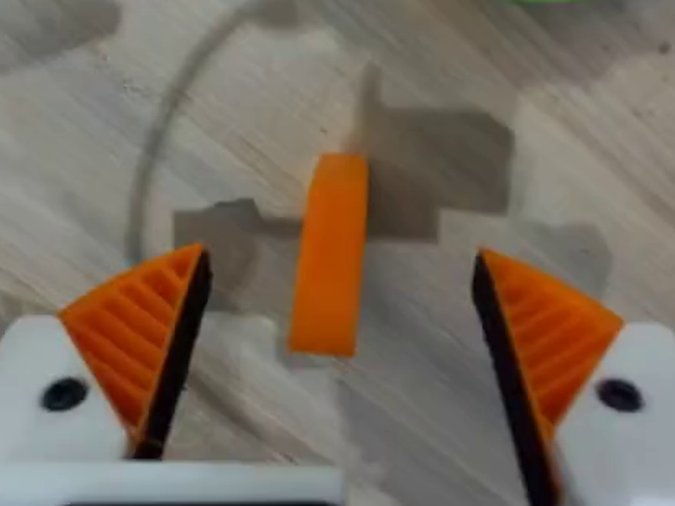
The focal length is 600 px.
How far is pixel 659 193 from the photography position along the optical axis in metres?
0.239

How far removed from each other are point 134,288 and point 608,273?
0.189 metres

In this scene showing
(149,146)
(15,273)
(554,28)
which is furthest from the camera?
(15,273)

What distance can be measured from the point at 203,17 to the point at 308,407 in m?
0.178

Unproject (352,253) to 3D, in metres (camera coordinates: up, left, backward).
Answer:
(0.000, -0.004, -0.180)

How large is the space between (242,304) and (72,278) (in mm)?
77

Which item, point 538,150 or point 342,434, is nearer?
point 538,150

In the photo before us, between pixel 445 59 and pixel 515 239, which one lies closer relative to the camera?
pixel 445 59

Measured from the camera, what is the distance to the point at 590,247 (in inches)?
9.79

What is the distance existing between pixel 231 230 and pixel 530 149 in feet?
0.413

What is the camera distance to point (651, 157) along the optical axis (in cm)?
23.3

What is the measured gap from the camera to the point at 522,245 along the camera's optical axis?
0.250m

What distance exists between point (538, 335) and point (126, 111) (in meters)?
0.175

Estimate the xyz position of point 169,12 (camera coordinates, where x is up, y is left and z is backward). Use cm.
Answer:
(9.1, 6.3, -22.2)

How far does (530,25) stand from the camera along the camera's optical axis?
0.218 metres

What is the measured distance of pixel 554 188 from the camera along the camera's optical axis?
0.240m

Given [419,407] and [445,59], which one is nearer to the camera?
[445,59]

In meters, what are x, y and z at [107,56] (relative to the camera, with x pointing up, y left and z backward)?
(0.077, 0.090, -0.229)

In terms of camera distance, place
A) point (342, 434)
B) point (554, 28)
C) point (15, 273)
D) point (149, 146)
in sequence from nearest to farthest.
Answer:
point (554, 28) → point (149, 146) → point (15, 273) → point (342, 434)

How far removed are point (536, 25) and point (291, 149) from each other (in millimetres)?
102

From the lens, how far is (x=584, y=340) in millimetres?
176

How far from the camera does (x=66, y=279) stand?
0.266m

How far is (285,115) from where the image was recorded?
234 mm
